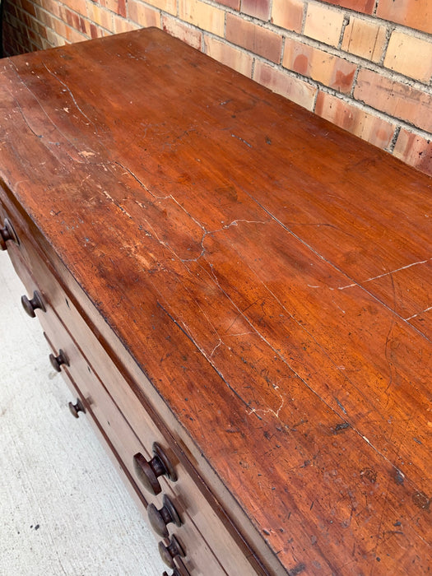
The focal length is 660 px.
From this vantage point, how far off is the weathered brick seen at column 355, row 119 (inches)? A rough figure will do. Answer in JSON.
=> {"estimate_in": 52}
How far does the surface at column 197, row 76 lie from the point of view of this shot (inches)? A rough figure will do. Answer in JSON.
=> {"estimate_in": 56}
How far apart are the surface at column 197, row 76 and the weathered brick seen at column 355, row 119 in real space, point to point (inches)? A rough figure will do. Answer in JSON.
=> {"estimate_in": 14}
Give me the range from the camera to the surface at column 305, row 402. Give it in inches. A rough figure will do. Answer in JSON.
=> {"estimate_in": 32}
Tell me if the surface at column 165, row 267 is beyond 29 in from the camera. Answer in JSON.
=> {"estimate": true}
